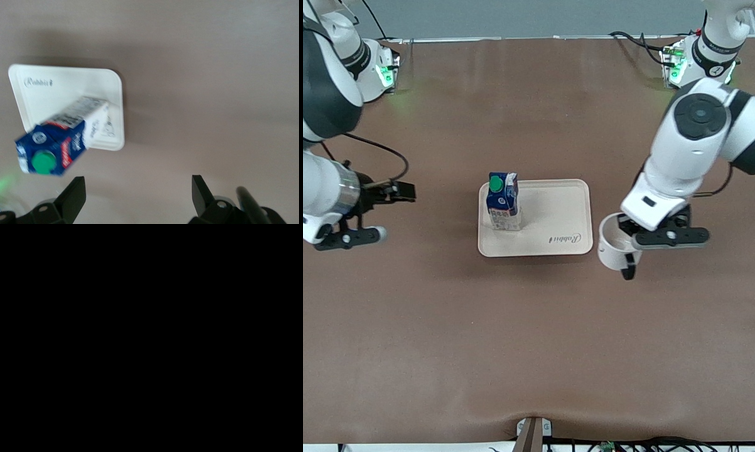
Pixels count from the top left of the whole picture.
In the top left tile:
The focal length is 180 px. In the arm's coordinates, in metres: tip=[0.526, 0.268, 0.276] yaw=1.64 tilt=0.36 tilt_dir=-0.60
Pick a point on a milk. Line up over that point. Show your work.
Milk: at (56, 145)
Spot straight below the gripper: (171, 93)
Offset right in the picture ≈ -0.161 m
Offset up in the picture ≈ -0.039 m
Picture right, in the arm's axes = (cos(yaw), sin(yaw)) = (cos(1.64), sin(1.64)) = (-0.069, 0.998)
Picture up, in the arm's axes = (-sin(yaw), cos(yaw)) = (-0.998, -0.069)
Move = offset right × picture right + offset up × picture up = -0.161 × (-0.069, 0.998) + (-0.039) × (-0.998, -0.069) = (0.050, -0.158) m
New position = tip + move = (0.526, 0.268) + (0.050, -0.158) = (0.576, 0.110) m
Length of the move = √(0.050² + (-0.158)²) = 0.166 m
Lined up before moving (within 0.02 m)? 0.166 ≥ 0.02, so no
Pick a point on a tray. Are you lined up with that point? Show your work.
Tray: at (70, 89)
Spot straight below the gripper: (171, 93)
Offset right in the picture ≈ -0.253 m
Offset up in the picture ≈ 0.000 m
Picture right, in the arm's axes = (cos(yaw), sin(yaw)) = (cos(1.64), sin(1.64)) = (-0.069, 0.998)
Picture up, in the arm's axes = (-sin(yaw), cos(yaw)) = (-0.998, -0.069)
Move = offset right × picture right + offset up × picture up = -0.253 × (-0.069, 0.998) + 0.000 × (-0.998, -0.069) = (0.017, -0.252) m
New position = tip + move = (0.526, 0.268) + (0.017, -0.252) = (0.543, 0.016) m
Length of the move = √(0.017² + (-0.252)²) = 0.253 m
Lined up (within 0.02 m)? 0.253 ≥ 0.02, so no
